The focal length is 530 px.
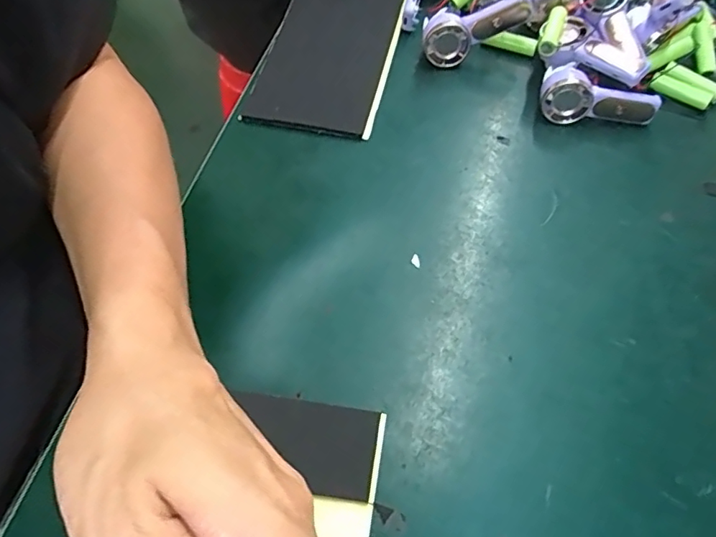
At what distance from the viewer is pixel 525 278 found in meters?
0.36

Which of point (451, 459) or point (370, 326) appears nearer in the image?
point (451, 459)

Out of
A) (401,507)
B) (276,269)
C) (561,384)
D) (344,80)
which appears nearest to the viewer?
(401,507)

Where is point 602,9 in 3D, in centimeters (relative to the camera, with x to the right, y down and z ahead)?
(20.6, -21.8, 42.7)

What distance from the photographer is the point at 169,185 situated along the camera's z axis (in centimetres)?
31.9

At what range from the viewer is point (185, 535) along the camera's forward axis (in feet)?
0.58

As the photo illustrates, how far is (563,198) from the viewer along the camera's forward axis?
1.281 feet

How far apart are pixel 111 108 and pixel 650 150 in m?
0.39

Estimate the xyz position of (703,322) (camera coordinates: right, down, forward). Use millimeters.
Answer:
(235, 37, 339)

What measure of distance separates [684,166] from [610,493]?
0.26 metres

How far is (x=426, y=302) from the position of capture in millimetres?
353

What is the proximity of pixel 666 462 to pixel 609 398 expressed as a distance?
0.151 ft

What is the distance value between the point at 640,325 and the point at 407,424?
0.17 metres

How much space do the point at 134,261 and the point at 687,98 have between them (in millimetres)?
435

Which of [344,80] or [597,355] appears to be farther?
[344,80]

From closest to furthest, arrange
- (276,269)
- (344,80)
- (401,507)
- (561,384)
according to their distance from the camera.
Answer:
1. (401,507)
2. (561,384)
3. (276,269)
4. (344,80)

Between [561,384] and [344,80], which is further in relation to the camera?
[344,80]

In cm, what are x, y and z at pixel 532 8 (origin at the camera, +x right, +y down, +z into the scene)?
(14.7, -21.8, 43.1)

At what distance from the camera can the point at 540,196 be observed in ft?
1.28

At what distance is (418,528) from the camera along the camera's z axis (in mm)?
287

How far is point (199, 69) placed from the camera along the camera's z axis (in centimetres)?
97.7

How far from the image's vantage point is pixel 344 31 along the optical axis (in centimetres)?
49.3

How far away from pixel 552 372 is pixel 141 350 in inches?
9.49
